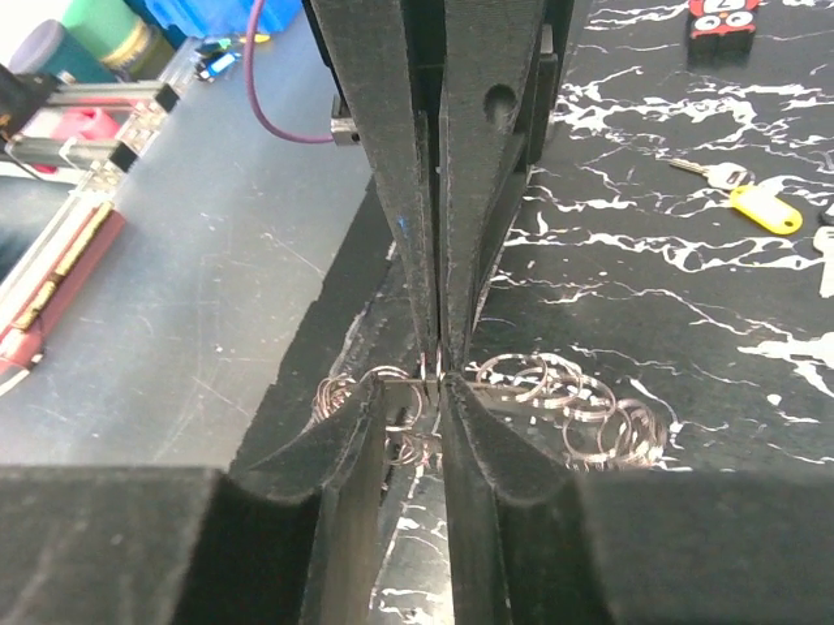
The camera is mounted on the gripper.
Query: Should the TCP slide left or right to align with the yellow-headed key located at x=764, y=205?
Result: Right
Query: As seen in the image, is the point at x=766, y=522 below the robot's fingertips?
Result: Yes
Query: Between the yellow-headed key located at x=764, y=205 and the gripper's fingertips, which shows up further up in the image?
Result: The yellow-headed key located at x=764, y=205
